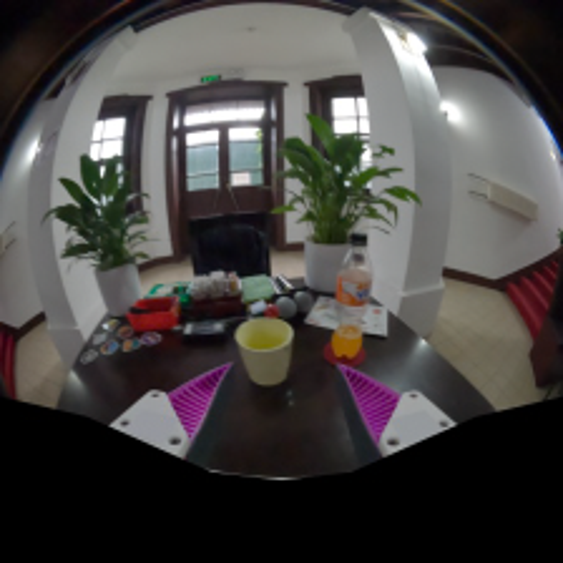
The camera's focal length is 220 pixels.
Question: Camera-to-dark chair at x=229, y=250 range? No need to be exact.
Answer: About 105 cm

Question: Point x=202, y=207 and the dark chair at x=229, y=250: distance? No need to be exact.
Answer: About 295 cm

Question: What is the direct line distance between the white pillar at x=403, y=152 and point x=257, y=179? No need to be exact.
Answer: About 298 cm

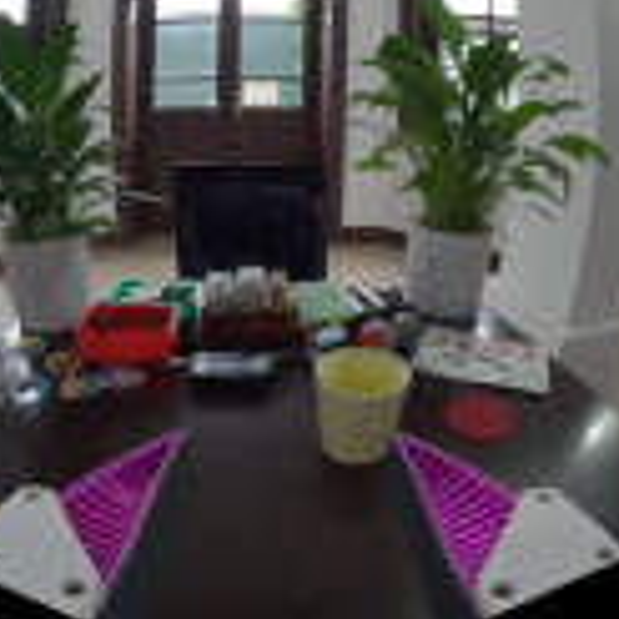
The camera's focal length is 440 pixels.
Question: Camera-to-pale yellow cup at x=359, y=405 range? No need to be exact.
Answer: About 39 cm

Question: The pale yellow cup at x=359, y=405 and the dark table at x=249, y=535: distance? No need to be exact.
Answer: About 16 cm

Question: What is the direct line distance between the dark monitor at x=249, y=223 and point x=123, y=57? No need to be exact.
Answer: About 278 cm

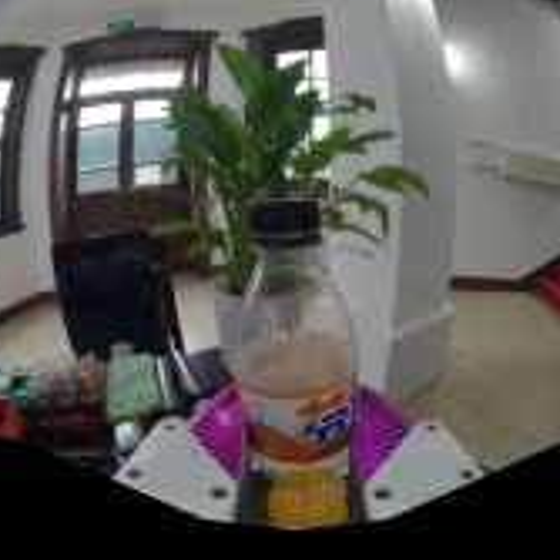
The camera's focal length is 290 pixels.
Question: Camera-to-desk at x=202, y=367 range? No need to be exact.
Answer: About 51 cm

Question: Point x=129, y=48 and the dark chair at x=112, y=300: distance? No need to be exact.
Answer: About 339 cm

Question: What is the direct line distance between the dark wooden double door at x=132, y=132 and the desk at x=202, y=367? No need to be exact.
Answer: About 347 cm

